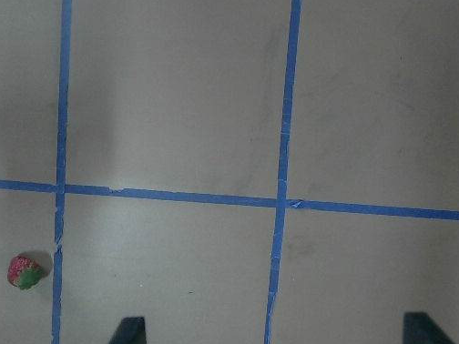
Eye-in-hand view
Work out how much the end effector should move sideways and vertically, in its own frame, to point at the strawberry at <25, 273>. left: 9.7 in; down: 3.2 in
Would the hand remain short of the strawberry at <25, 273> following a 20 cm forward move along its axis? yes
